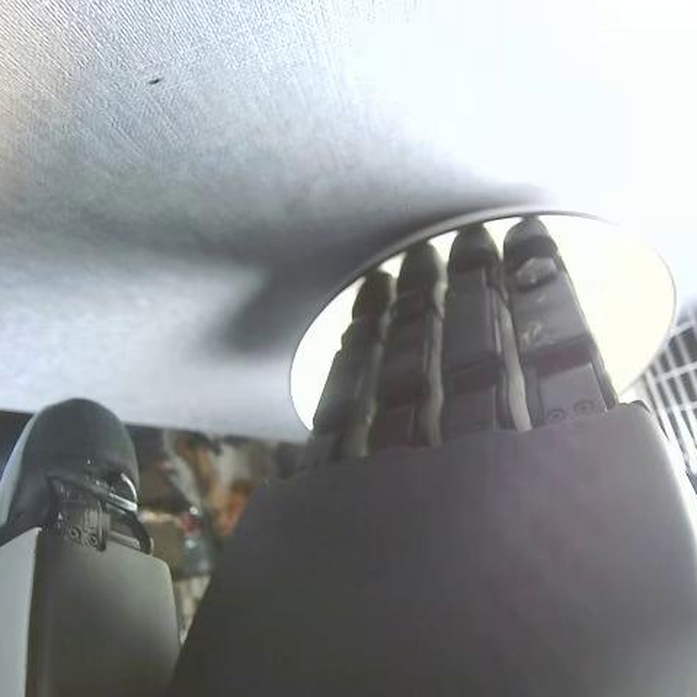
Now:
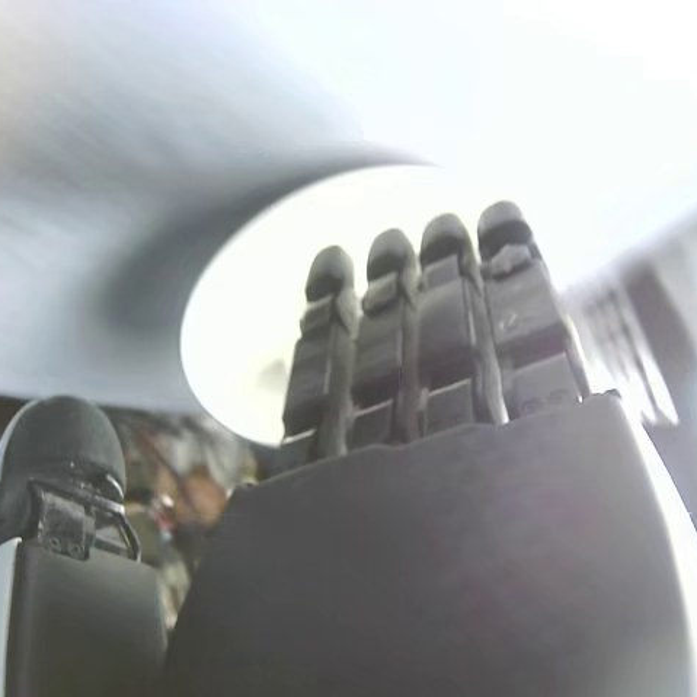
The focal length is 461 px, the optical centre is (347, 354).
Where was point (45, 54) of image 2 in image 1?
[218, 127]
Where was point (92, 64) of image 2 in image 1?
[258, 136]
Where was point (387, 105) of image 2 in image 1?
[520, 171]
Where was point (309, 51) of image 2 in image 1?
[464, 124]
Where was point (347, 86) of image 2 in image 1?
[488, 155]
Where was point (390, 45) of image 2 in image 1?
[542, 118]
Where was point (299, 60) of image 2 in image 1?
[451, 132]
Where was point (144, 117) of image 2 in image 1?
[290, 182]
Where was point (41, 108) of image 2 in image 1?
[197, 174]
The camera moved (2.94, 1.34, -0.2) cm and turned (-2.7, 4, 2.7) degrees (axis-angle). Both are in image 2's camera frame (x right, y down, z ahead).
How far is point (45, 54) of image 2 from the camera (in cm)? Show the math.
Same point in image 1: (218, 127)
Lens distortion: too large to triangulate
Depth by eye: about 9.9 cm
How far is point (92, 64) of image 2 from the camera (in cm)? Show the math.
Same point in image 1: (258, 136)
Lens distortion: too large to triangulate
Depth by eye: about 10.5 cm
